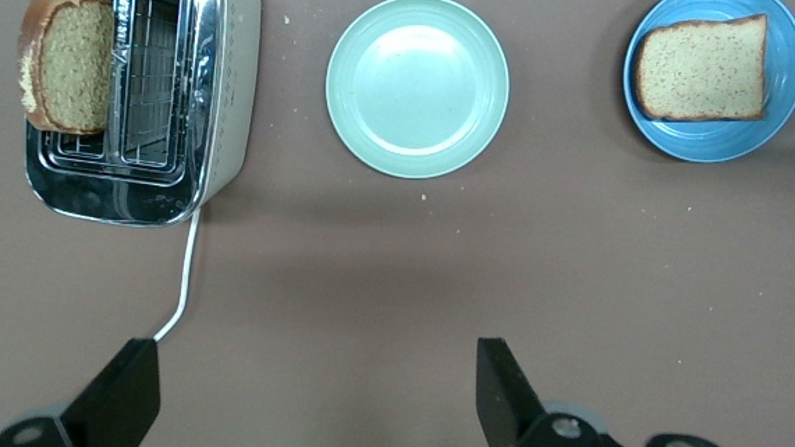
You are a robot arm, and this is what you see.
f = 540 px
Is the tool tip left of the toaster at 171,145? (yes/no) No.
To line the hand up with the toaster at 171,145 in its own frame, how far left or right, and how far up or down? 13.8 cm left, 3.8 cm up.
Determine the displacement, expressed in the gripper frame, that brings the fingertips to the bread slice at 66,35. 20.3 cm left, 12.3 cm up, 24.3 cm forward.
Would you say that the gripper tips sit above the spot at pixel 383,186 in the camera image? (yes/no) No.
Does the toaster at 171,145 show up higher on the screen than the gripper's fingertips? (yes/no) Yes.
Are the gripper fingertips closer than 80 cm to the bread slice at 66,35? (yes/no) Yes.
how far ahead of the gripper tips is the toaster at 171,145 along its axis 27.8 cm.
